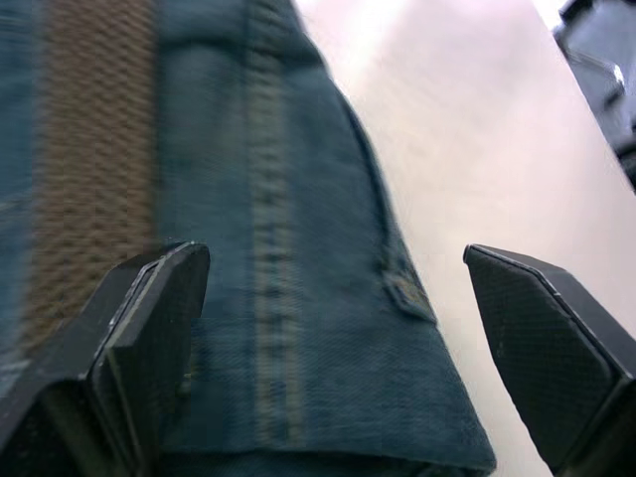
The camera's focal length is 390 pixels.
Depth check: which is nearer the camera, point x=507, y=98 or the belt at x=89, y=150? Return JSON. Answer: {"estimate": "belt at x=89, y=150"}
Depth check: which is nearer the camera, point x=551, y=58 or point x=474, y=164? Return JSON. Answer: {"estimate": "point x=474, y=164"}
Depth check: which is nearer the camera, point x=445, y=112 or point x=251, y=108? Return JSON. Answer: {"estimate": "point x=251, y=108"}
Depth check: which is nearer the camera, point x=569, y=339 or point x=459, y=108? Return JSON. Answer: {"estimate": "point x=569, y=339"}
